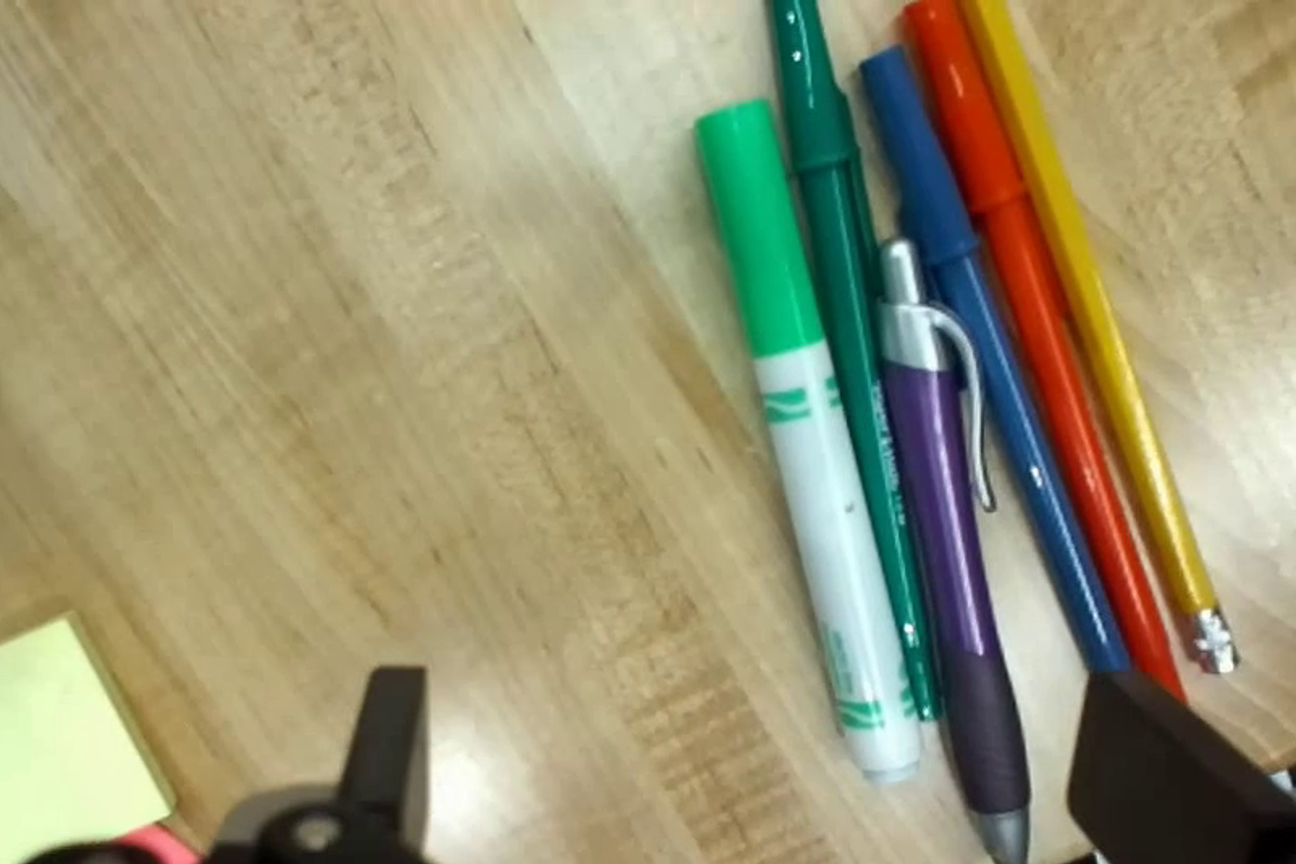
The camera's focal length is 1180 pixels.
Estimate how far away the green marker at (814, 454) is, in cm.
23.4
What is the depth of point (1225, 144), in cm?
22.0
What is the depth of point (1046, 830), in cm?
26.1
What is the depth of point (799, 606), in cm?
25.1
